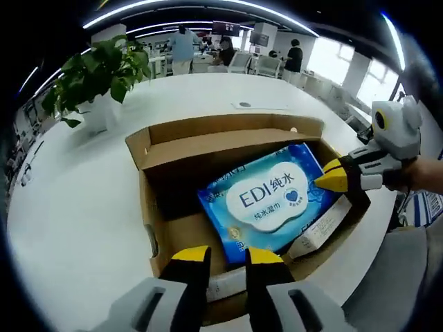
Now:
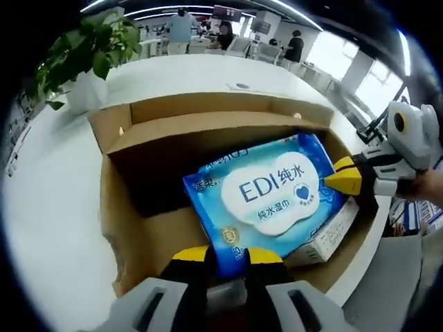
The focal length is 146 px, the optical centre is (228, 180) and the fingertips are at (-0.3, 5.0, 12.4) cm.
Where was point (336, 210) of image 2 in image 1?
[327, 207]
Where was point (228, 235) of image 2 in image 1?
[233, 233]
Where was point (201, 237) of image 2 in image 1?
[212, 234]
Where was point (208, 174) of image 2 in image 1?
[215, 188]
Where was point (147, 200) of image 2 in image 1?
[170, 206]
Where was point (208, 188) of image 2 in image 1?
[216, 199]
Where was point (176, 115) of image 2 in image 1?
[189, 136]
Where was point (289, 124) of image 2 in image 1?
[283, 141]
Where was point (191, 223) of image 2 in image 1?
[204, 224]
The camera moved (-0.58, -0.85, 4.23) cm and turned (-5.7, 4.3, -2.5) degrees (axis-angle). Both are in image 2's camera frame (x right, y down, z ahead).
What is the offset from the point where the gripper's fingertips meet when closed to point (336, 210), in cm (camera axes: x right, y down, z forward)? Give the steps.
Same point in image 1: (327, 207)
Lens distortion: too large to triangulate
Depth by eye ≈ 13.5 cm
Right of the camera ≈ 12.7 cm
Down from the camera ≈ 3.5 cm
Offset = (right, down, depth) − fingertips = (12.7, 3.5, 13.5) − (-0.3, 5.0, 12.4) = (13.0, -1.5, 1.1) cm
If I closed now, would that point be between the fingertips? no
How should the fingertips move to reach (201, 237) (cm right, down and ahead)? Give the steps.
Same point in image 1: (212, 234)
Lens distortion: small
Without the rotation = (212, 234) rotated by (5.7, -4.3, 2.5) degrees = (199, 218)
Parallax in y = 218 − 237 = -19 px
Pixels from centre = 218 − 180 = 38 px
Depth = (focal length × move down − pixels from centre × move ahead) / parallax = (146 × (-0.85) − 38 × 4.23) / (-19) = (-124.1 − 160.74) / (-19) = -284.84 / (-19) = 15.0 cm
Right of the camera ≈ -3.0 cm
Down from the camera ≈ 6.3 cm
Offset = (right, down, depth) − fingertips = (-3.0, 6.3, 15.0) − (-0.3, 5.0, 12.4) = (-2.7, 1.3, 2.6) cm
If I closed now, would that point be between the fingertips? no
